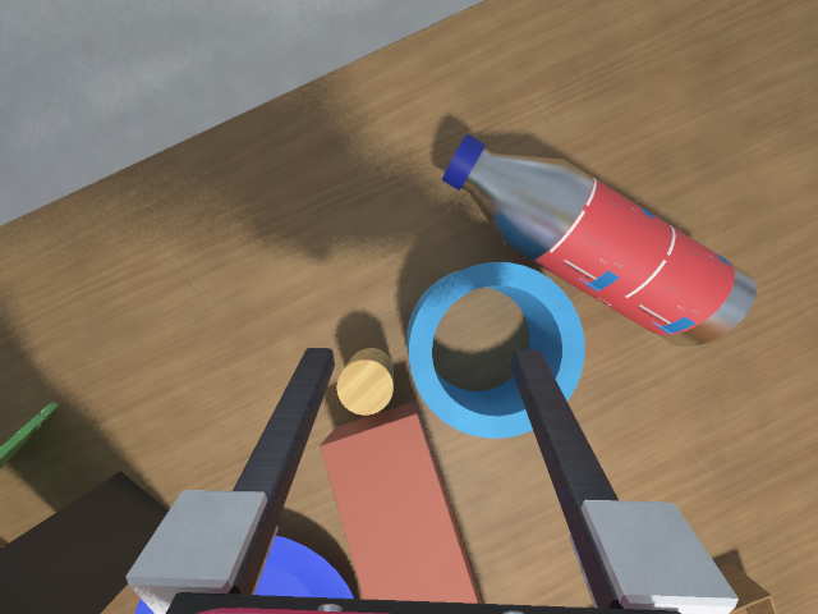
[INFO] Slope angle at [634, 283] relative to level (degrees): 38 degrees
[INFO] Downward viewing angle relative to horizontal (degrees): 87 degrees
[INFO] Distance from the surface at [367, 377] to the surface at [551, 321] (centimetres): 11.5 centimetres
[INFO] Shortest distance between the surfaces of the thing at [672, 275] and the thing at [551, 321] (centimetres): 1.0 centimetres
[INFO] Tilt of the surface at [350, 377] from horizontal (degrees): 0 degrees
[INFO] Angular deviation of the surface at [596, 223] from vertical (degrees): 84 degrees
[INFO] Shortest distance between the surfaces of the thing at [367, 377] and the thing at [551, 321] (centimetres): 1.2 centimetres
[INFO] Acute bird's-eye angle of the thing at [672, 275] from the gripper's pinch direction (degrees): 30 degrees
